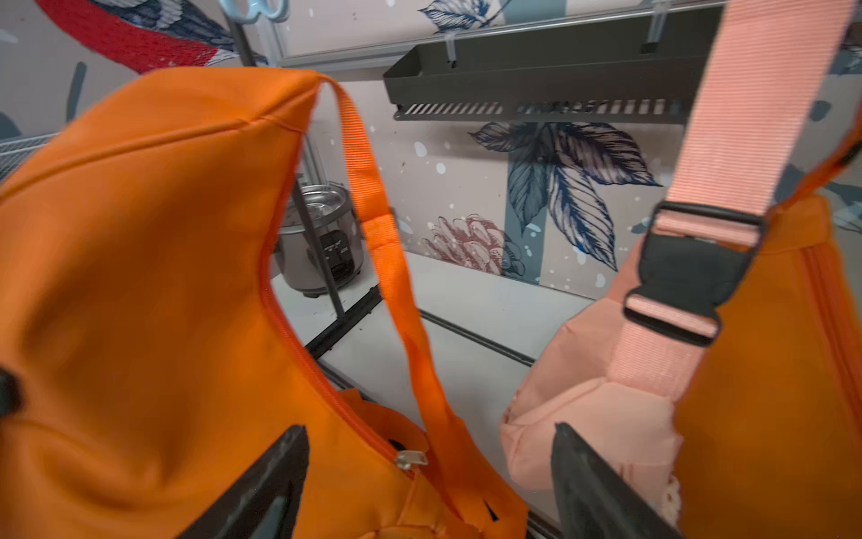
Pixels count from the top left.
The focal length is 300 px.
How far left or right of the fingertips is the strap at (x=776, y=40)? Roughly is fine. right 0.14 m
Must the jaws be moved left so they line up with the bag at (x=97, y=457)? yes
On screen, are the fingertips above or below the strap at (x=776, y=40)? below
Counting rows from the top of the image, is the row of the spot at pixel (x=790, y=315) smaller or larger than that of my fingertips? smaller
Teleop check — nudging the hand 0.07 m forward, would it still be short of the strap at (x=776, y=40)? yes
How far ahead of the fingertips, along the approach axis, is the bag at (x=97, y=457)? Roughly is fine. ~0.02 m
